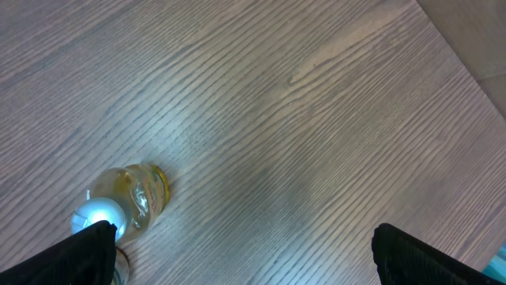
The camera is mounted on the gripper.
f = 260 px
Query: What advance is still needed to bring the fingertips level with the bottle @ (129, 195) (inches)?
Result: The bottle @ (129, 195) is 3.3 in ahead.
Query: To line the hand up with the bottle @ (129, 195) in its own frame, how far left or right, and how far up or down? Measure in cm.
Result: Move the gripper 9.0 cm left and 4.3 cm down.
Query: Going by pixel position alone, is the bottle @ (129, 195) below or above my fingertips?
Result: In the photo, the bottle @ (129, 195) is above the fingertips.
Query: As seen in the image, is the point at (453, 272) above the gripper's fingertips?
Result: No.
